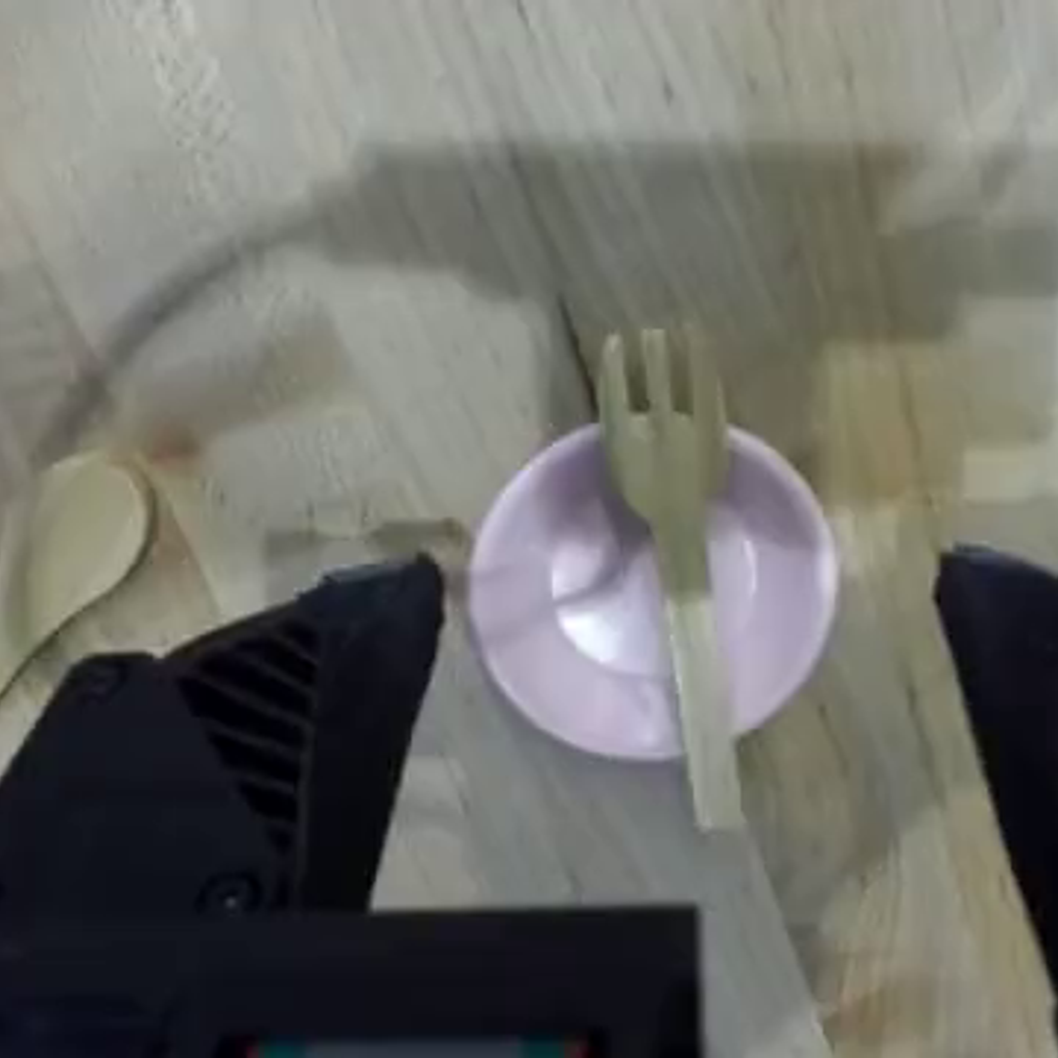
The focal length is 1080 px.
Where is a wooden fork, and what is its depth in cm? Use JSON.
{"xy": [665, 427], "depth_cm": 21.5}
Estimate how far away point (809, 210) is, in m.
0.223
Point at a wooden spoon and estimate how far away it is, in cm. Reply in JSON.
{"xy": [72, 545], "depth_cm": 22.2}
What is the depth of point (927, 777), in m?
0.267
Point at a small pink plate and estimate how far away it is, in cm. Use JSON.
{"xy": [562, 571], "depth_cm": 23.3}
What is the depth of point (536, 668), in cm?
23.5
